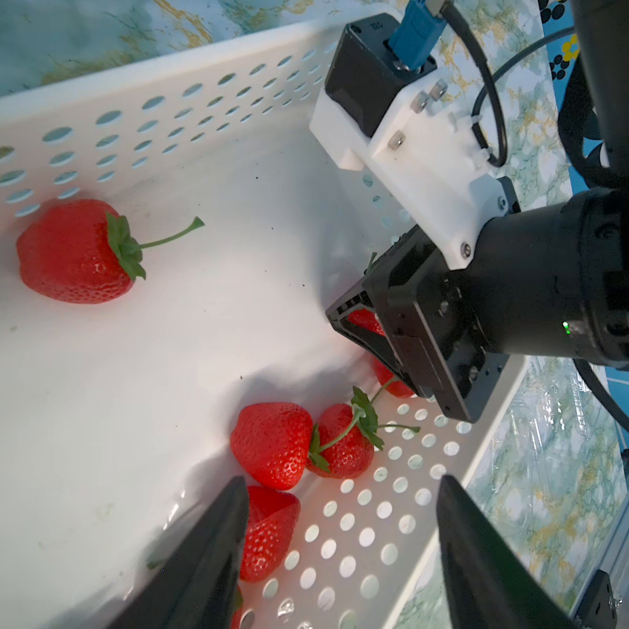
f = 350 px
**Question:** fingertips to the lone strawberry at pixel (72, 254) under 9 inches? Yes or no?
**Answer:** Yes

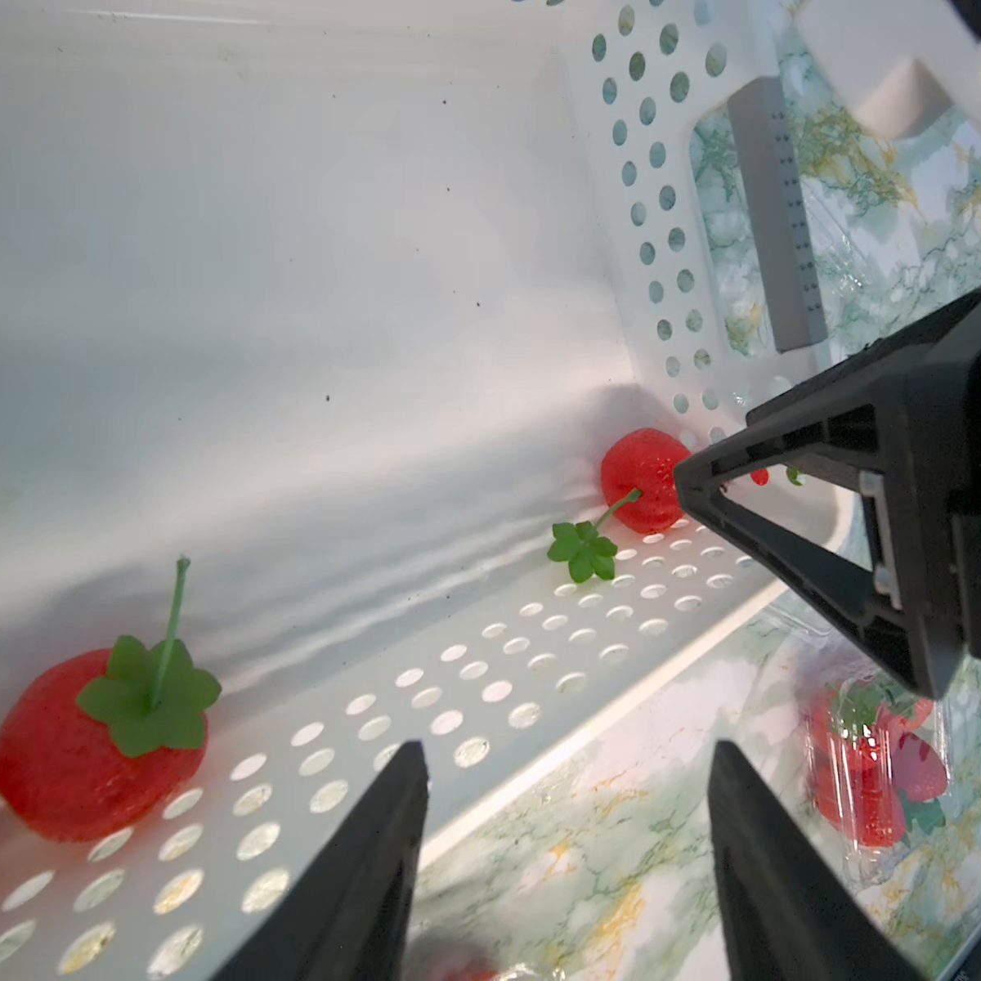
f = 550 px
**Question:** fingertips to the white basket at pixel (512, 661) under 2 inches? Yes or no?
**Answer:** No

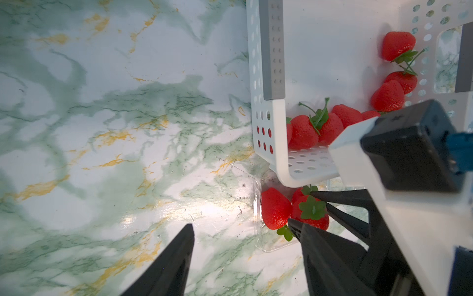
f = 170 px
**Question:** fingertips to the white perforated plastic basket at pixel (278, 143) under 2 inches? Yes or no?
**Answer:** No

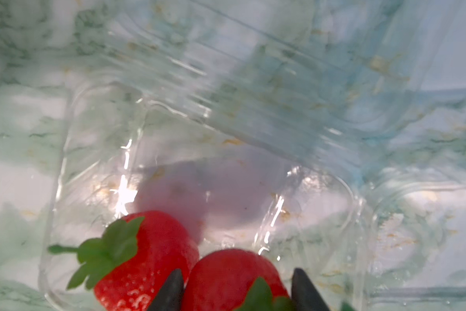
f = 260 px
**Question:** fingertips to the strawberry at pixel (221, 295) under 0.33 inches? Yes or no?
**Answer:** No

